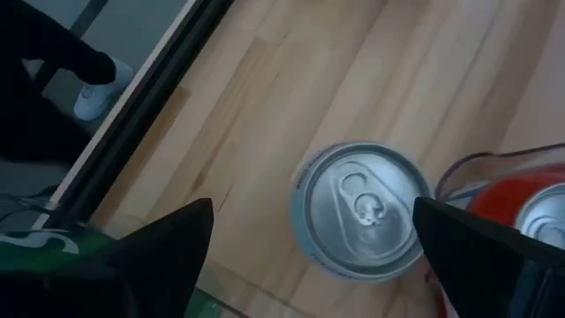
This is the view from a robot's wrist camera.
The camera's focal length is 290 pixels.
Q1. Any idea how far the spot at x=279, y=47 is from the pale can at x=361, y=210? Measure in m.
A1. ~0.197 m.

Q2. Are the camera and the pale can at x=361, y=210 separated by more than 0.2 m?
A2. No.

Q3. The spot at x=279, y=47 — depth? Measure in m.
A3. ~0.264 m.

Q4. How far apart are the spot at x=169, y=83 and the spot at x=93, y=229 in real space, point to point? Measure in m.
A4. ~0.140 m.

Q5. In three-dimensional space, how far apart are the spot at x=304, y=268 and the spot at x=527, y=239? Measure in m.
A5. ~0.179 m.

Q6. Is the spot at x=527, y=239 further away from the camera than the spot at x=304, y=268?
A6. No.

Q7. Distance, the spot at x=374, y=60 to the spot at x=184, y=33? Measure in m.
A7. ~0.171 m.

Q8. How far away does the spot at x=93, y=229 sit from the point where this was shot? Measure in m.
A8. ~0.239 m.

